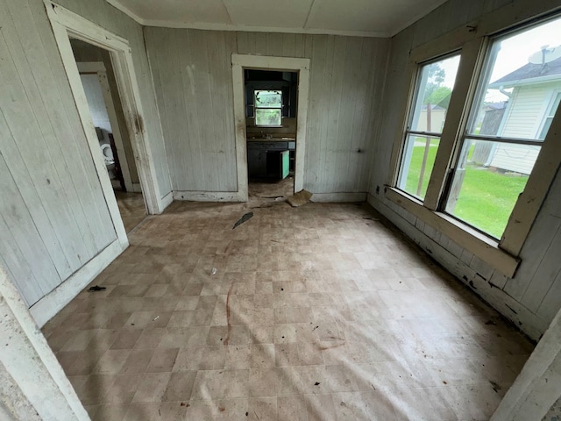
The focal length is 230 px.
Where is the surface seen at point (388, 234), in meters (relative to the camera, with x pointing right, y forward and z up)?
(1.37, 2.86, -0.31)

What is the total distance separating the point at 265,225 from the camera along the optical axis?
3062mm

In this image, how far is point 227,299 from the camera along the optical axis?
1.82 meters

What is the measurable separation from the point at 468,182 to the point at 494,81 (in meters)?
0.84

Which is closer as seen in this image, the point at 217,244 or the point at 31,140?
the point at 31,140

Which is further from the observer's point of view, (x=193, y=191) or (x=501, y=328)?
(x=193, y=191)

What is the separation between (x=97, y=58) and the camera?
3500 mm

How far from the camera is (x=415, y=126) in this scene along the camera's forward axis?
2828mm

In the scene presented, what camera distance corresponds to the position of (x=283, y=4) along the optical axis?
244 cm

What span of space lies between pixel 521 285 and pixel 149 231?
360 centimetres

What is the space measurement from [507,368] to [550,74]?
1876 millimetres

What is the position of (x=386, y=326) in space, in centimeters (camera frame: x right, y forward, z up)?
(75, 160, -82)

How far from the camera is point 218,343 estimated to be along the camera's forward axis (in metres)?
1.47

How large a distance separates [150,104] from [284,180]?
9.91ft

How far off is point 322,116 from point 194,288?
9.87ft

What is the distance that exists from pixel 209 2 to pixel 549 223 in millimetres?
3553

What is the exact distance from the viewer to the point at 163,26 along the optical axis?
117 inches

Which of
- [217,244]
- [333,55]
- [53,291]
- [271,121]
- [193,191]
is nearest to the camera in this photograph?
[53,291]

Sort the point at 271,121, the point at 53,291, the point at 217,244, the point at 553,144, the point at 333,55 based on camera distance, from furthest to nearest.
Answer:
the point at 271,121 → the point at 333,55 → the point at 217,244 → the point at 53,291 → the point at 553,144

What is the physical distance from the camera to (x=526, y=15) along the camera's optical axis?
5.05ft

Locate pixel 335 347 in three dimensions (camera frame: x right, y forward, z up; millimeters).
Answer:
(352, 1448, -881)

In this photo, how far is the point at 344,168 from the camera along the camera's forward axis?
151 inches
